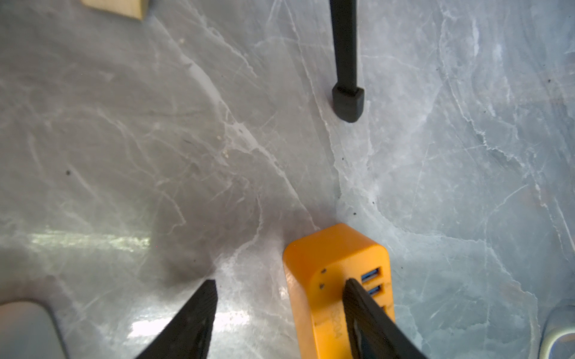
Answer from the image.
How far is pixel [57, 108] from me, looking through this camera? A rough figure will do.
Somewhere near 8 centimeters.

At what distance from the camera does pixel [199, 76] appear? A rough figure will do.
Approximately 9 centimeters.

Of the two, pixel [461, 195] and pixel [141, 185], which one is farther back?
Pixel [461, 195] is further away.

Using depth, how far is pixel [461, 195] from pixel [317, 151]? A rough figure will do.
Straight line: 14 centimeters.

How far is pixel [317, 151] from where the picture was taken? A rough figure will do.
12 centimeters or so.

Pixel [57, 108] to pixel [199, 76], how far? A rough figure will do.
It's about 6 centimeters.

